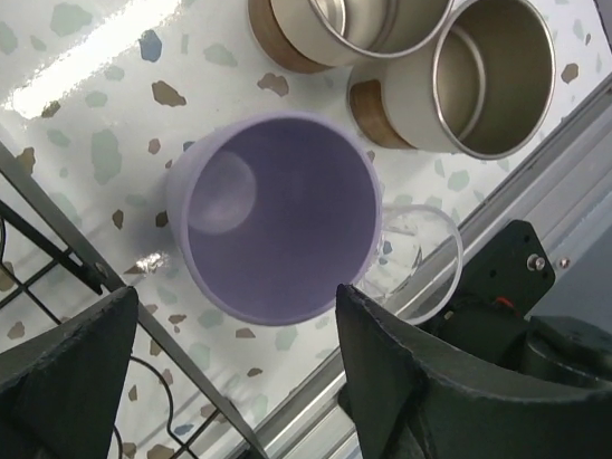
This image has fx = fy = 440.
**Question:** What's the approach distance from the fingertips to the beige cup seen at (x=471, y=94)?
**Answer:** ~5.8 inches

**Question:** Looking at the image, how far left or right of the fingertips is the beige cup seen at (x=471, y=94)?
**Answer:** right by 5.3 inches

